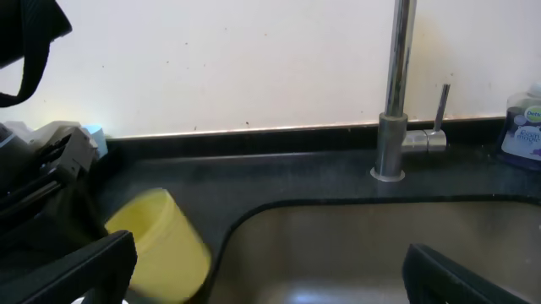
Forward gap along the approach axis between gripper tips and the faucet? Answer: Close to 26.9 cm.
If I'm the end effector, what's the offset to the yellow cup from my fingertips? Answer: Go 7.6 cm left, 9.5 cm down and 8.1 cm forward.
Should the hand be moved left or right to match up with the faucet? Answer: Hmm, right.
